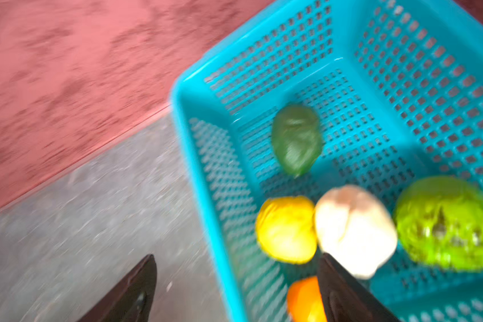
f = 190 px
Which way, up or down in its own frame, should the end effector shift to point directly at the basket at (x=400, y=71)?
Go up.
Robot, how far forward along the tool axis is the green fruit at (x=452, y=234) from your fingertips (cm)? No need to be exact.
Looks like 4 cm.
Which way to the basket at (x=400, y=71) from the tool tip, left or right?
The answer is right.
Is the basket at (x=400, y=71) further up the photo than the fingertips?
Yes.
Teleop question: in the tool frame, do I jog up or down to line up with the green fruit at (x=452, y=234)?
The gripper should go down.
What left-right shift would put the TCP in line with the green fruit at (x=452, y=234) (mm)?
My estimate is 168 mm right.
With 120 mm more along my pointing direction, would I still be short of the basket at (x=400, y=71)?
yes
